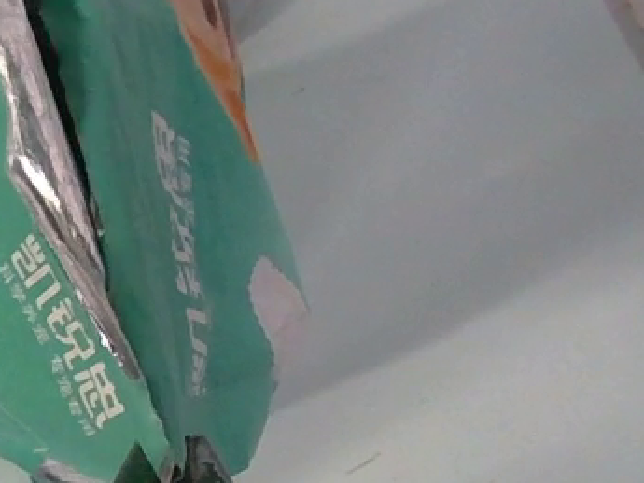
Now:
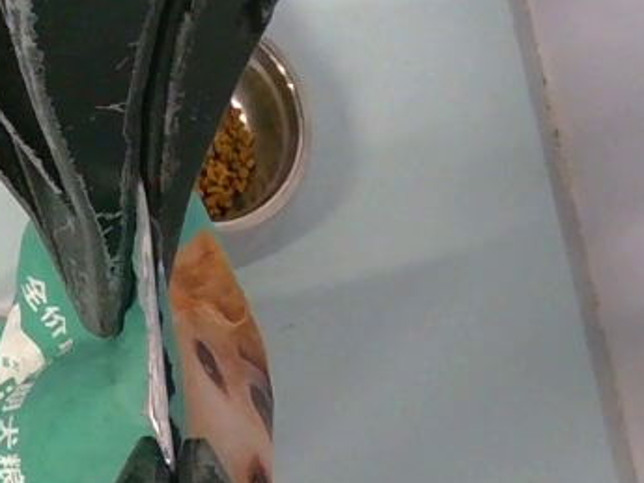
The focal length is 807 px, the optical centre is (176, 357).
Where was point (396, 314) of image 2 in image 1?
[410, 57]
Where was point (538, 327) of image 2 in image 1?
[568, 39]
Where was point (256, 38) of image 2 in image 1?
moved
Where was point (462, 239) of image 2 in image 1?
out of view
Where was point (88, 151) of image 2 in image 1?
moved
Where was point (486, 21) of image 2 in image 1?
out of view
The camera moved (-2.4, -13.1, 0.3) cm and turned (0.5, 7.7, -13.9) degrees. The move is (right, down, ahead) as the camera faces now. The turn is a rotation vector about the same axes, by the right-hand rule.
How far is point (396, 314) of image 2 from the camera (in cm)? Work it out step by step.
In image 1: (410, 57)
Lens distortion: small
Without the rotation = (410, 57) rotated by (-0.5, -7.7, 13.9) degrees = (358, 125)
Parallax in y = 125 − 314 = -189 px
Pixels from centre = 125 − 357 = -232 px
Depth = (focal length × move down − pixels from centre × move ahead) ÷ parallax = (807 × (-13.1) − (-232) × 0.3) ÷ (-189) = (-10571.7 − (-69.6)) ÷ (-189) = -10502.1 ÷ (-189) = 55.6 cm
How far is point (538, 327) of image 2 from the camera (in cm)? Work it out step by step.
In image 1: (568, 39)
Lens distortion: small
Without the rotation = (568, 39) rotated by (-0.5, -7.7, 13.9) degrees = (500, 150)
Parallax in y = 150 − 327 = -177 px
Pixels from centre = 150 − 357 = -207 px
Depth = (focal length × move down − pixels from centre × move ahead) ÷ parallax = (807 × (-13.1) − (-207) × 0.3) ÷ (-177) = (-10571.7 − (-62.1)) ÷ (-177) = -10509.6 ÷ (-177) = 59.4 cm
